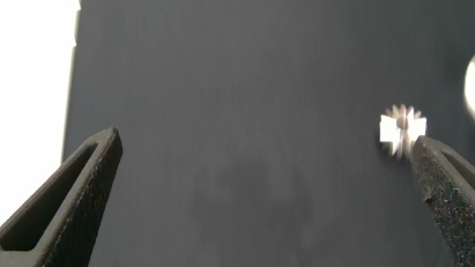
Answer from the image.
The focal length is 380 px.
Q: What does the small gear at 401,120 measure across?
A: ~4.6 centimetres.
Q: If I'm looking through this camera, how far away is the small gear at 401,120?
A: ~41.7 centimetres.
